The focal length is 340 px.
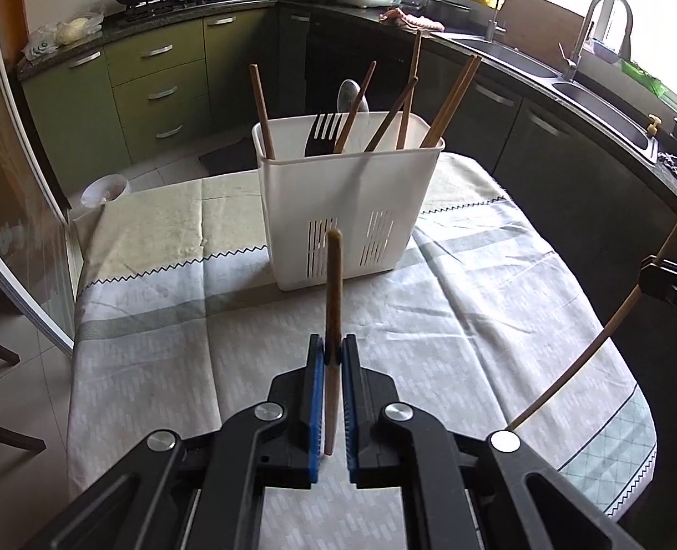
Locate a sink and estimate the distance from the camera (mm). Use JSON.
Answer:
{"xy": [595, 93], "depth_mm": 871}

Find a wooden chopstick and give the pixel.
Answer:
(334,287)

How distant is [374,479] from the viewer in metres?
0.069

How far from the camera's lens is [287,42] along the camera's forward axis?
1.381m

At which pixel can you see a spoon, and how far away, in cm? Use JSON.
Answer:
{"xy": [352, 96], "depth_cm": 25.4}

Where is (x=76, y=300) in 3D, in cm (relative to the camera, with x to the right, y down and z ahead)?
(-30.4, 3.3, 31.2)

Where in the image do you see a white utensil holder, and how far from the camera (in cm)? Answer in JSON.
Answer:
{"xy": [348, 210], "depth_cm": 26.9}

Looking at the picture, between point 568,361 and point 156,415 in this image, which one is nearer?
point 156,415

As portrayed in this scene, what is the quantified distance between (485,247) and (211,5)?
159.6 centimetres

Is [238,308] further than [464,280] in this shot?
No

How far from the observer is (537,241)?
1.394 feet

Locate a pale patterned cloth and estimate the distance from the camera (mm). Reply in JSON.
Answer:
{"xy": [473, 298], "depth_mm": 354}

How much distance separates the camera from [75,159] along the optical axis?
1.199 m

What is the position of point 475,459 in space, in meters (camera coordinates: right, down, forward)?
(0.033, 0.045, 0.069)

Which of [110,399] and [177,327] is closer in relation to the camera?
[110,399]

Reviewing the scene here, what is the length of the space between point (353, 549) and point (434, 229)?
360 millimetres

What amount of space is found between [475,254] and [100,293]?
439 mm

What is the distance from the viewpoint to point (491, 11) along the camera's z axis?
103.6 centimetres

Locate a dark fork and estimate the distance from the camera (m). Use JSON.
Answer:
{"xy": [323, 135], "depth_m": 0.271}

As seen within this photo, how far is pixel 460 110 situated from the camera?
918 mm

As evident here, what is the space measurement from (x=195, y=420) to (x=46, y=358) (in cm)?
115.9

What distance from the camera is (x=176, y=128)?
147.9 cm

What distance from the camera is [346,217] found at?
0.903ft
